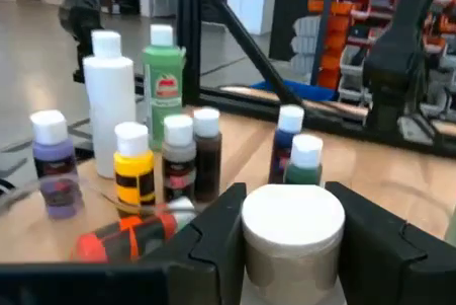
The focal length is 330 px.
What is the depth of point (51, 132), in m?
0.288
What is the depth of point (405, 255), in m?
0.061
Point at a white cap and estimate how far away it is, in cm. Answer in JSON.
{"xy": [47, 119], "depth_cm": 28.8}
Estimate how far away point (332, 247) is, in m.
0.082
